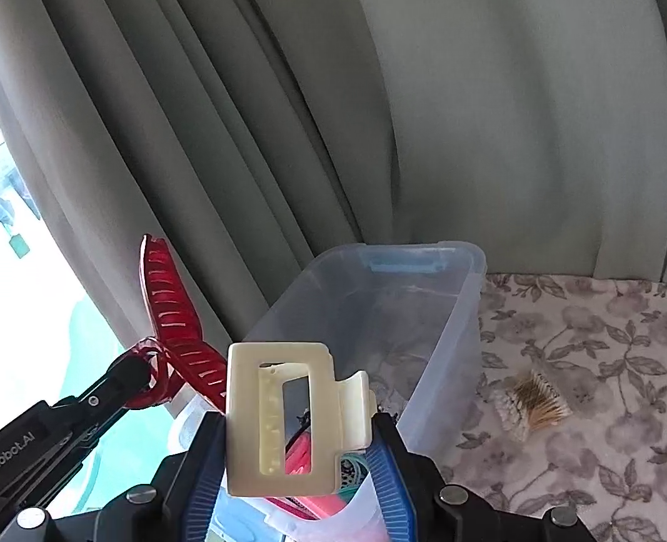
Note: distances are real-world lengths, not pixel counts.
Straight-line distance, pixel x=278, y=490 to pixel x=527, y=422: 13 in.
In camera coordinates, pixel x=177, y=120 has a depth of 15 in.
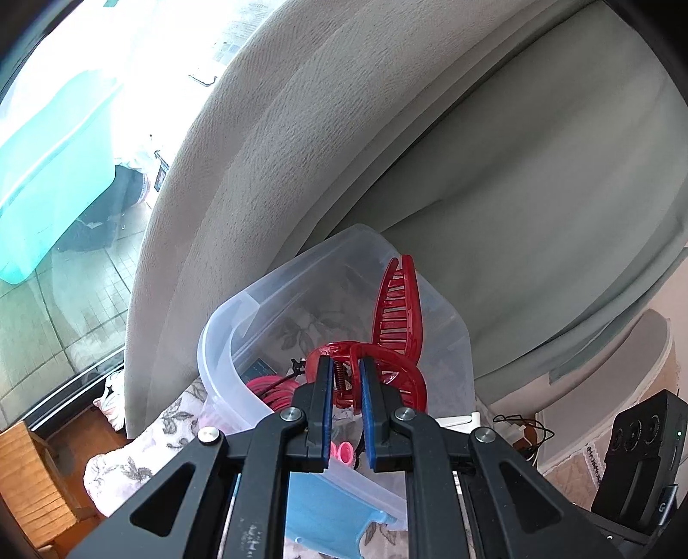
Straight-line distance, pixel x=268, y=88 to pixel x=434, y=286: 18 in.
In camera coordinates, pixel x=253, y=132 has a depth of 4 in.
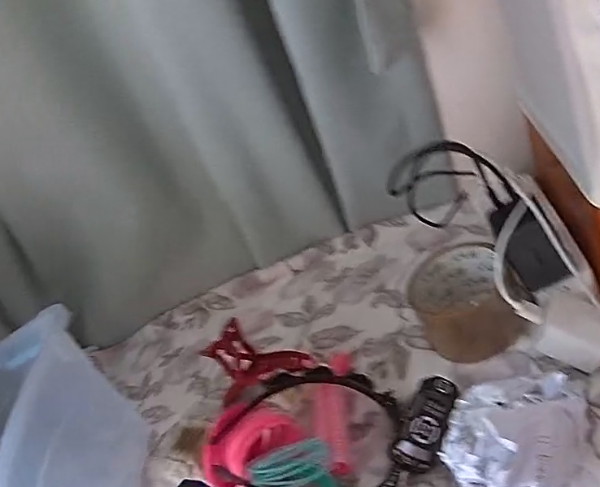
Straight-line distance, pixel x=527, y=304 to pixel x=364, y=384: 5 in.
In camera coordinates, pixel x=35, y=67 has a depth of 17 in.
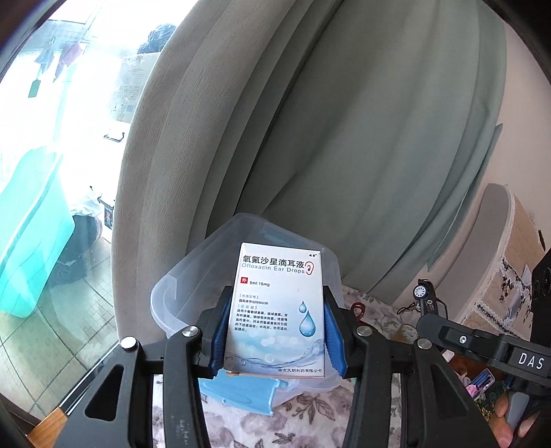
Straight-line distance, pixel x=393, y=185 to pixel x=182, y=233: 19 in.
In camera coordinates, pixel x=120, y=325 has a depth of 9 in.
